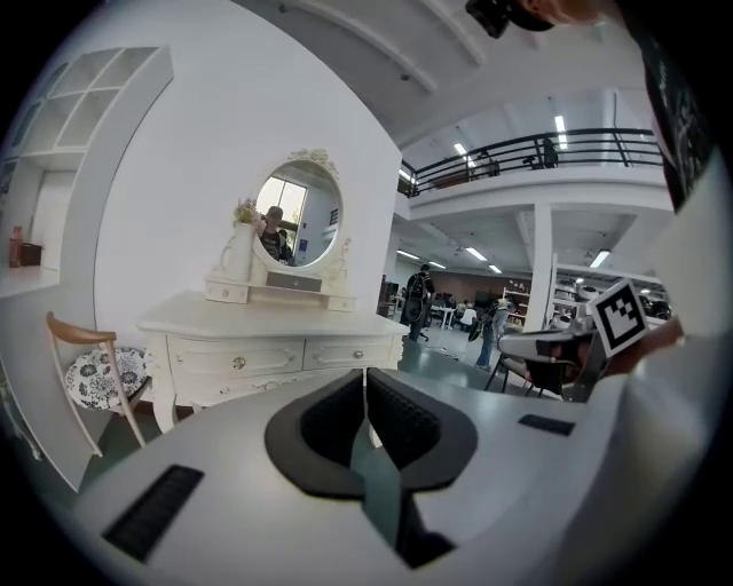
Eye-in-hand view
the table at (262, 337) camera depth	43.2cm
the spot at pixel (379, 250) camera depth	117.5cm
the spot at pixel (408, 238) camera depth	464.5cm
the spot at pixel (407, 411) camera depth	6.8cm
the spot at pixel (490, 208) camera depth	213.2cm
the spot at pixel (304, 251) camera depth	88.5cm
